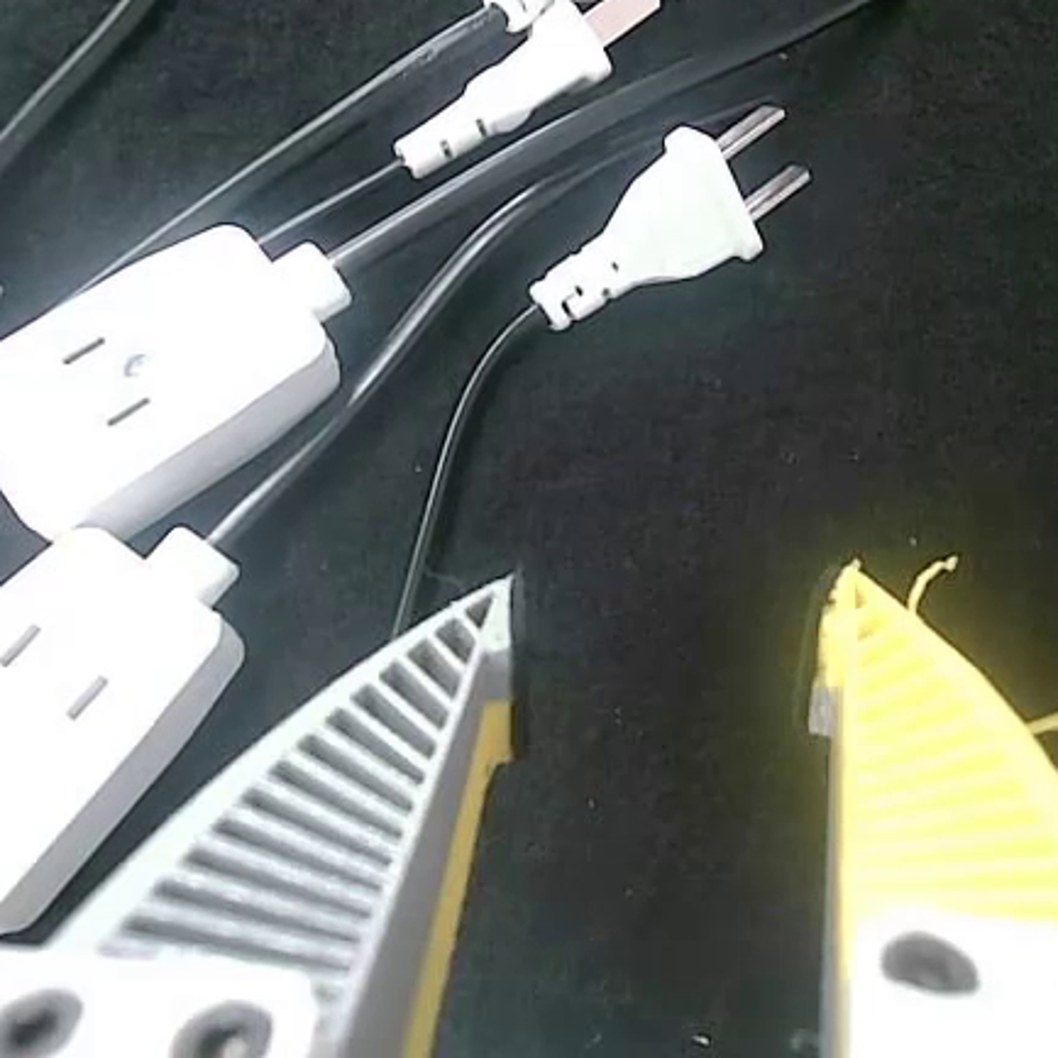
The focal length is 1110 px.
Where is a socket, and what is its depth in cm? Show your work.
Pixel: (138, 372)
Edge pixels: (104, 282), (220, 480)
Size in pixels = sqrt((220 - 104)^2 + (480 - 282)^2) = 229 px
Actual size: about 3.4 cm
Depth = focal length * actual size / size in pixels = 1110 * 3.4 / 229 = 16.5 cm
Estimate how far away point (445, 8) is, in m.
0.212
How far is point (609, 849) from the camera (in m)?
0.167
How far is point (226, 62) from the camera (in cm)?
20.4
